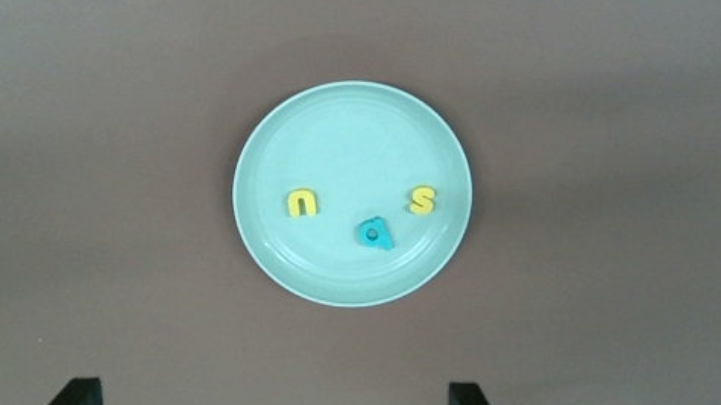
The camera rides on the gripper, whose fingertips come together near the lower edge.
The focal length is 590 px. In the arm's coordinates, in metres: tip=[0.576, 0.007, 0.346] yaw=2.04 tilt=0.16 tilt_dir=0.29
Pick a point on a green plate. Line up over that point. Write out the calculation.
Green plate: pixel (284, 141)
Where the gripper would land: (313, 142)
Gap right in the image ≈ -0.024 m
Gap up in the image ≈ 0.001 m
Image right, in the arm's axes = (cos(yaw), sin(yaw)) = (cos(2.04), sin(2.04)) = (-0.452, 0.892)
Image up, in the arm's axes = (-sin(yaw), cos(yaw)) = (-0.892, -0.452)
Move = gap right · image right + gap up · image up = -0.024 · (-0.452, 0.892) + 0.001 · (-0.892, -0.452) = (0.010, -0.022) m
Target = tip + move = (0.576, 0.007) + (0.010, -0.022) = (0.586, -0.015) m
Distance to move = √(0.010² + (-0.022)²) = 0.024 m
Lined up already (within 0.02 m)? 0.024 ≥ 0.02, so no
